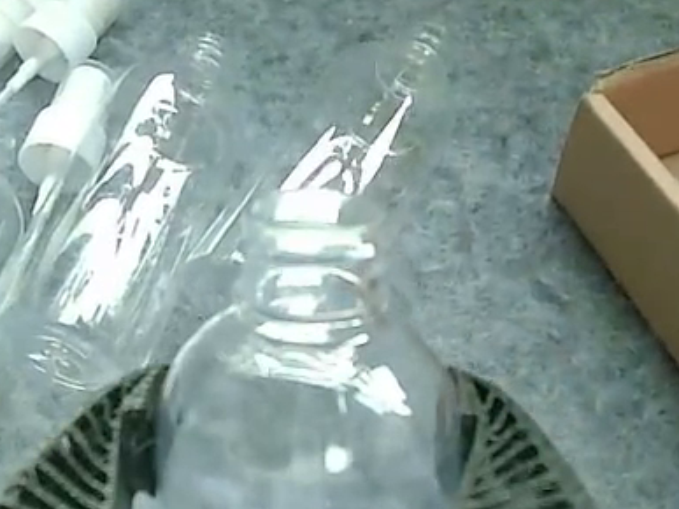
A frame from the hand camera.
what depth is the surface at (309, 155) at
Use mm.
247
Which is closer to the camera if you compare the surface at (162, 139) and the box wall seen at (676, 239)?
box wall seen at (676, 239)
Estimate the camera's range to the surface at (609, 490). Use mm.
193
